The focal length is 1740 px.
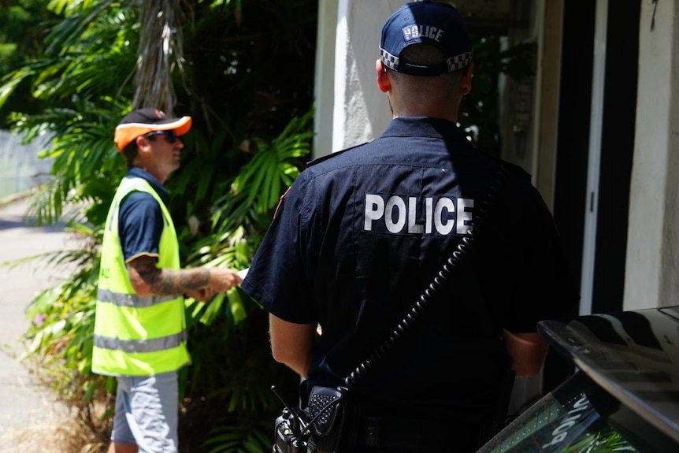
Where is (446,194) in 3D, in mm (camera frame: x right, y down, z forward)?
(269, -81, 4375)

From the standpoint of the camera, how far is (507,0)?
466 inches

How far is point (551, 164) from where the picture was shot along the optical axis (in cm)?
1096

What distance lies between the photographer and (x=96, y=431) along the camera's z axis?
1169cm

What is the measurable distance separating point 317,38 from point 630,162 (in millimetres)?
2974

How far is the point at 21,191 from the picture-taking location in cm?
5681

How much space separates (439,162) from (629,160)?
11.5 ft

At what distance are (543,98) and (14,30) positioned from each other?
29688 millimetres

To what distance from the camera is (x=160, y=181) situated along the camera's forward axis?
855 centimetres

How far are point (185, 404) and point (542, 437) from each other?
8.98 meters

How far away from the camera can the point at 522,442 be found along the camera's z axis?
11.5 feet

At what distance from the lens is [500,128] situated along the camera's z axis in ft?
42.4

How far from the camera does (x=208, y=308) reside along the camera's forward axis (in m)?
9.86

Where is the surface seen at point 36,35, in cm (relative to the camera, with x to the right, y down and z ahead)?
(-627, -396, 3600)

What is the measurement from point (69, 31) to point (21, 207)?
39.0m

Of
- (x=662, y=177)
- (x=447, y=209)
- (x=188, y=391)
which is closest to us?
(x=447, y=209)

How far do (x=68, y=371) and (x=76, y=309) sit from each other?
1.80 ft

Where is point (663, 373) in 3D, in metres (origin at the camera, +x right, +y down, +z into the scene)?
(0.59, 0.27, 3.18)

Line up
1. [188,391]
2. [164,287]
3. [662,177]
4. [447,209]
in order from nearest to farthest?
[447,209] → [662,177] → [164,287] → [188,391]

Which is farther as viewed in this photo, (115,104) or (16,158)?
(16,158)

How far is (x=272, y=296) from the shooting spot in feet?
15.1

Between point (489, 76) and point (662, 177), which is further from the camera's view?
point (489, 76)

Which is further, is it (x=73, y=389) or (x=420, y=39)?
(x=73, y=389)
